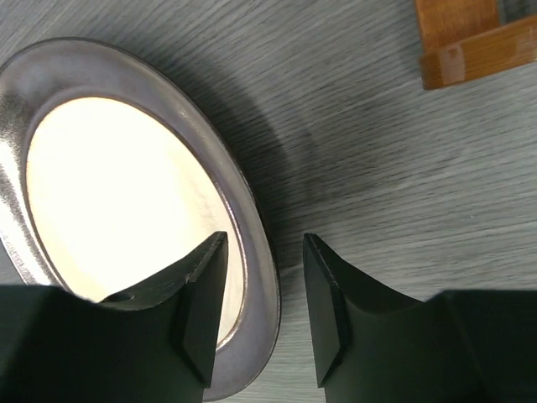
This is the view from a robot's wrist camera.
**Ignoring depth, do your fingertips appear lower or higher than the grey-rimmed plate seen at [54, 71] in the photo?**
lower

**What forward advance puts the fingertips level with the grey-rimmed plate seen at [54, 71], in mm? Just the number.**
71

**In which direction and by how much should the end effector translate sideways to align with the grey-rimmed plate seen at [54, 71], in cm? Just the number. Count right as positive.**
-10.5

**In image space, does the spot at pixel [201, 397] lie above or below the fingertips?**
below

